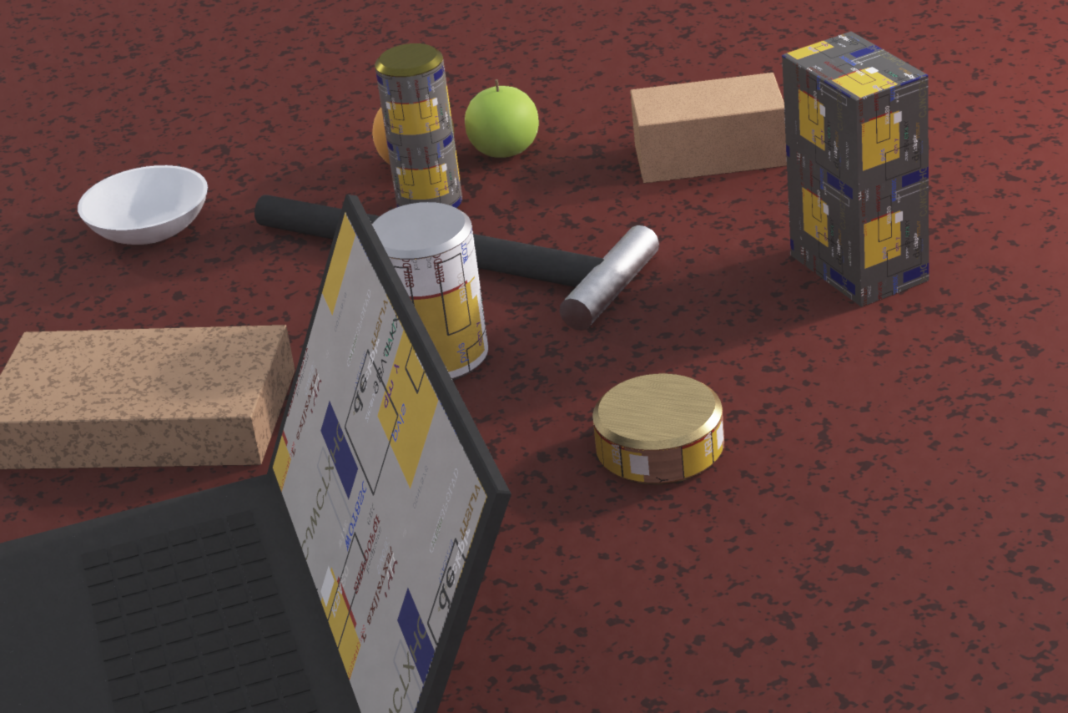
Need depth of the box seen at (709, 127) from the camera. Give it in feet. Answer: 5.7 ft
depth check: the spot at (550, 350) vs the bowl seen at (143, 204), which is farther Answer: the bowl seen at (143, 204)
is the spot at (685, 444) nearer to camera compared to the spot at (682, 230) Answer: yes
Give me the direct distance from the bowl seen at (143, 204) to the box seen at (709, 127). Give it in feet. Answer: 1.5 ft
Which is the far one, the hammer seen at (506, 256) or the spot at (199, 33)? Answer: the spot at (199, 33)
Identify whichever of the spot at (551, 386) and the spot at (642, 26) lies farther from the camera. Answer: the spot at (642, 26)
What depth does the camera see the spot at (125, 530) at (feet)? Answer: 4.6 ft
